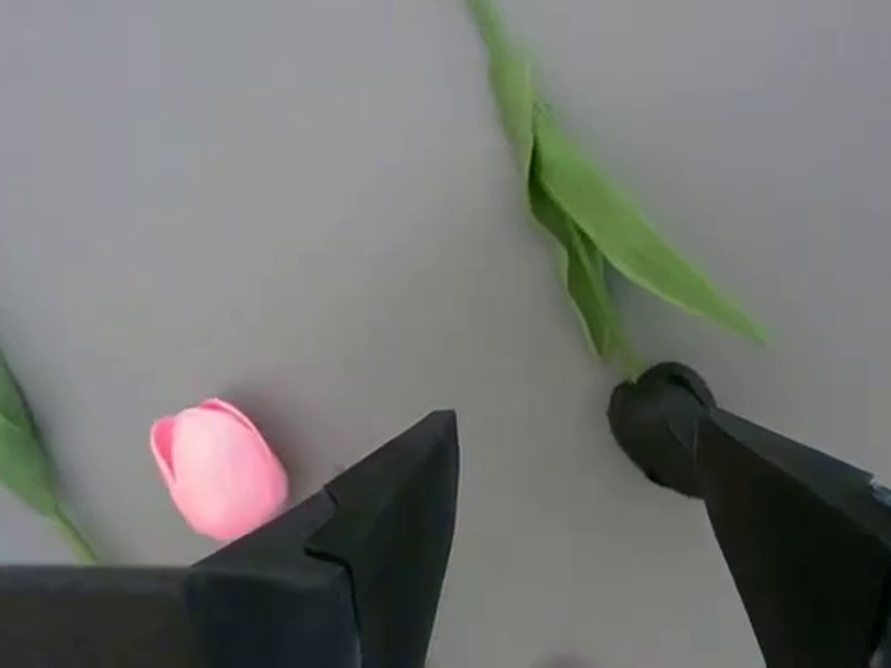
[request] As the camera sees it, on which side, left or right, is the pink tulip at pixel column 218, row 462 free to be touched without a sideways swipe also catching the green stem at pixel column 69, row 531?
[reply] Right
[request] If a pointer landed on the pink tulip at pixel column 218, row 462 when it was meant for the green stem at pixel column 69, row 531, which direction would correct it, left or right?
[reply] Left
